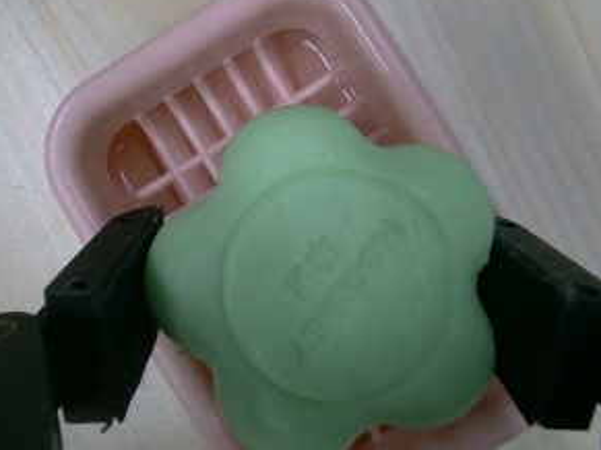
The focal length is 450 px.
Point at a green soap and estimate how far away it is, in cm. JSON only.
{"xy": [310, 269], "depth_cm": 6.8}
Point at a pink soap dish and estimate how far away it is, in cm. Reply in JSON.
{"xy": [288, 42], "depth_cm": 11.7}
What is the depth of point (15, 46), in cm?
13.5
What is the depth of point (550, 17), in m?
0.13
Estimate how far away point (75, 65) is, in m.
0.14
